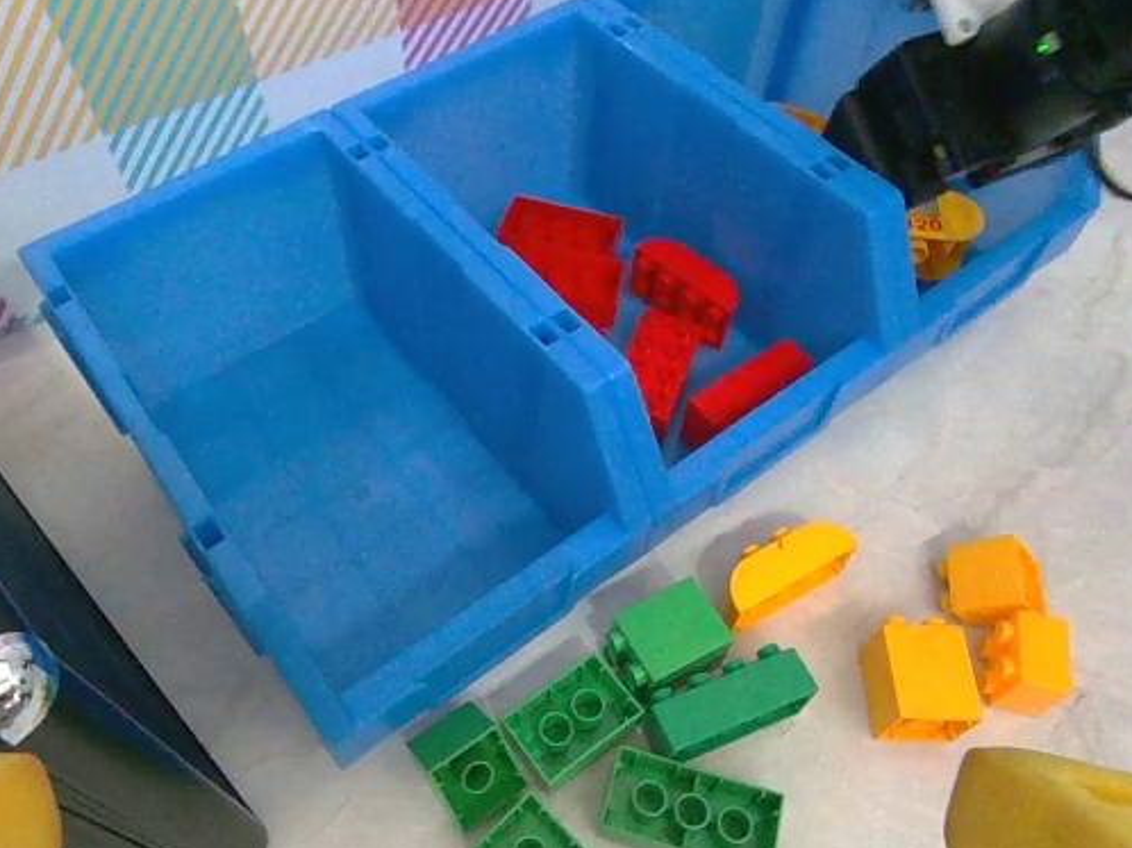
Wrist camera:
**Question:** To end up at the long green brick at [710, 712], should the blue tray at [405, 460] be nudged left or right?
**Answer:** right

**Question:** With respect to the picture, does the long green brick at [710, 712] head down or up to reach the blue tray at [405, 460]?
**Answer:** up

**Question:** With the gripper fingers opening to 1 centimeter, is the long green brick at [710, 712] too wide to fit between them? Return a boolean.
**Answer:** true

